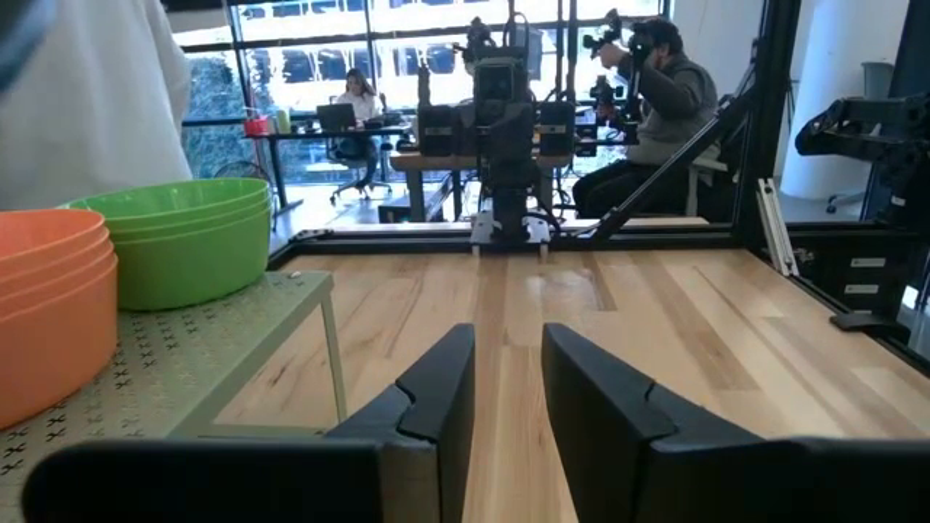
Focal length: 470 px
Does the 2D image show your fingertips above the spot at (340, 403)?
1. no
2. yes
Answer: 2
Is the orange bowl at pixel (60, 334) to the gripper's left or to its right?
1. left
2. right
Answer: 1
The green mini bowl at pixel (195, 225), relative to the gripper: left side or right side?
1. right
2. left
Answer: 2
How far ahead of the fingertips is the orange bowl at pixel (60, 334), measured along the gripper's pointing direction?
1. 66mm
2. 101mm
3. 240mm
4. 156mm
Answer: 1
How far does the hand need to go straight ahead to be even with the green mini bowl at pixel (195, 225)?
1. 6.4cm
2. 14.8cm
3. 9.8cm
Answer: 2
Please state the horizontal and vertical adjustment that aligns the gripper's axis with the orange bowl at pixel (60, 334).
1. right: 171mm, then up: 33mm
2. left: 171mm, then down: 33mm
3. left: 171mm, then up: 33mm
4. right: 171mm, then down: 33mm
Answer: 2
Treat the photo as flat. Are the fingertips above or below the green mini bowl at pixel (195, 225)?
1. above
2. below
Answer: 2
